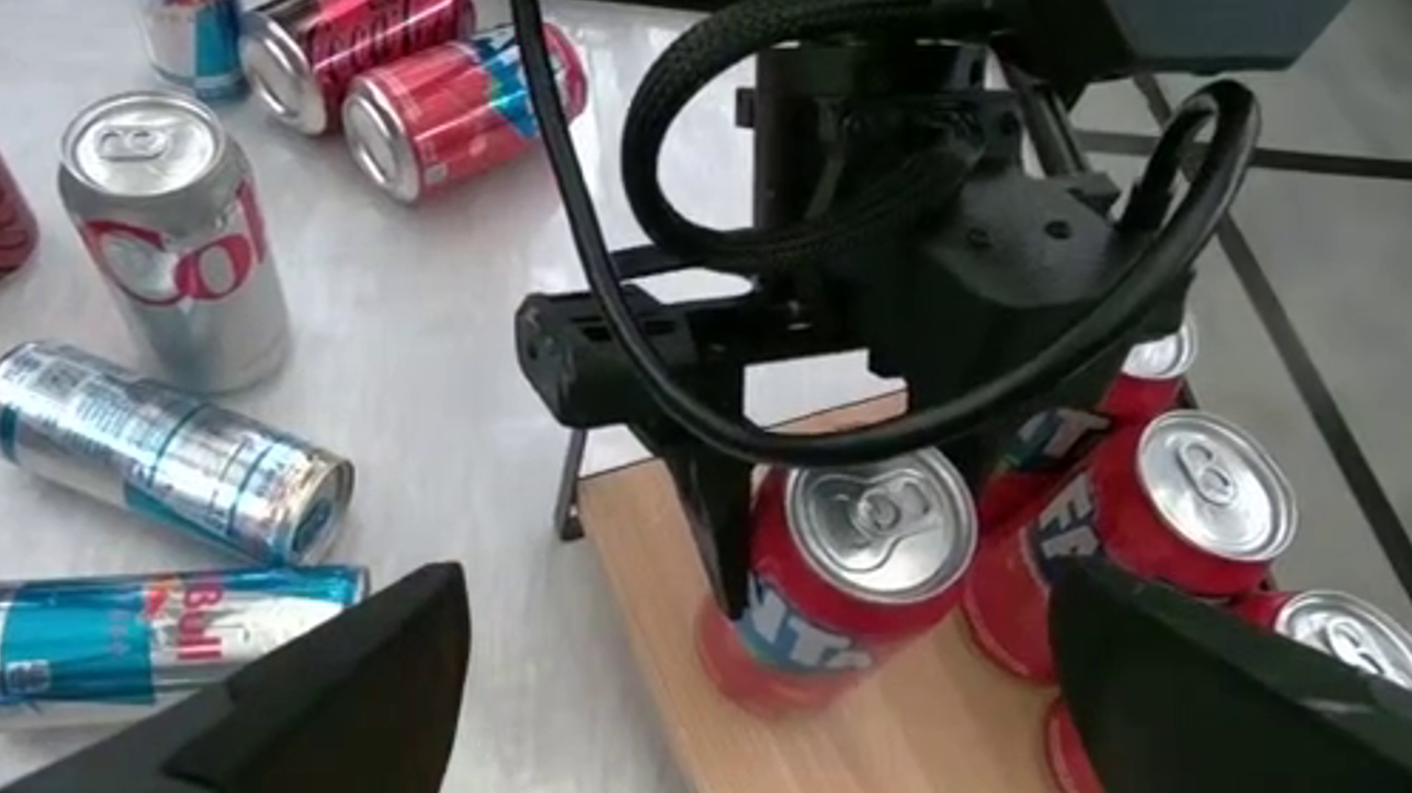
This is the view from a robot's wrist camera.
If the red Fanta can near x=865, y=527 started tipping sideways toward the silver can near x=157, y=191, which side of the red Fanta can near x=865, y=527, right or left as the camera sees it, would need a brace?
left
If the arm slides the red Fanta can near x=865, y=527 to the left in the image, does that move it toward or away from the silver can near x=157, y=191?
toward
